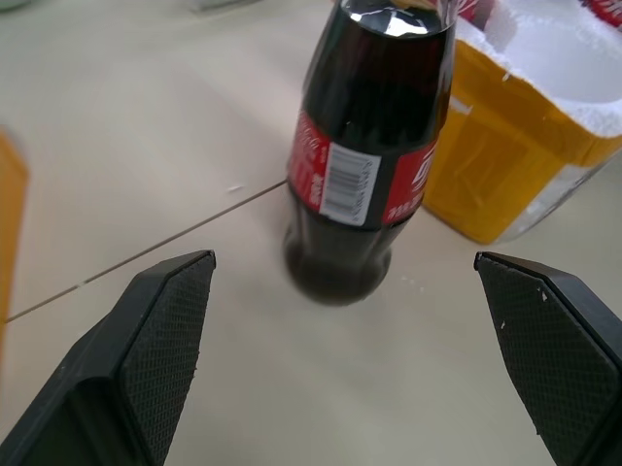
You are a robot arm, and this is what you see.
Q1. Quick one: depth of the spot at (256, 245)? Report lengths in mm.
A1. Roughly 214 millimetres

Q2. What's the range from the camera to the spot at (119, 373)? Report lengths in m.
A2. Roughly 0.057 metres

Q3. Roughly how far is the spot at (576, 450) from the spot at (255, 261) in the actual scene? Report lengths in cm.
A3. Roughly 16.4 centimetres

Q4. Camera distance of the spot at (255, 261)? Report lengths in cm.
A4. Roughly 20.8 centimetres

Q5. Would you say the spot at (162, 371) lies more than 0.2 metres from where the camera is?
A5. No

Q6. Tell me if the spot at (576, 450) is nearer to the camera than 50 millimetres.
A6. No

